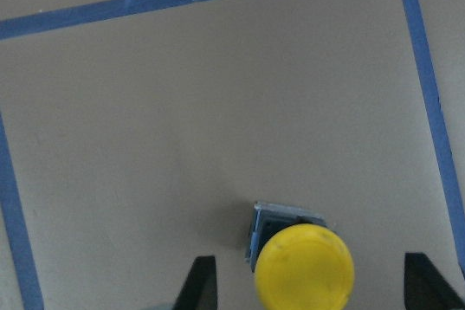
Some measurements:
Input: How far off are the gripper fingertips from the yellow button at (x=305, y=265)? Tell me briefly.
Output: 1.1 centimetres from the fingertips.
